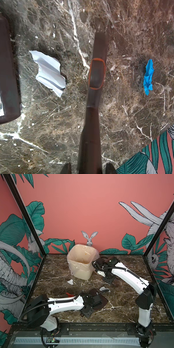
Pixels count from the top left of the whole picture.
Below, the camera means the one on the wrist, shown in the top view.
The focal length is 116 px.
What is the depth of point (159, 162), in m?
0.50
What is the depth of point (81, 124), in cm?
31.7
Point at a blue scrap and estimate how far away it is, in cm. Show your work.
Location: (148, 77)
Endpoints: (147, 95), (149, 59)
Size in the image = √((149 - 147)² + (95 - 59)²) = 36 px
Actual size ≈ 9.2 cm
Depth = focal length × actual size / size in the image = 116 × 9.2 / 36 = 29.6 cm
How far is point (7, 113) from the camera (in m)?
0.22
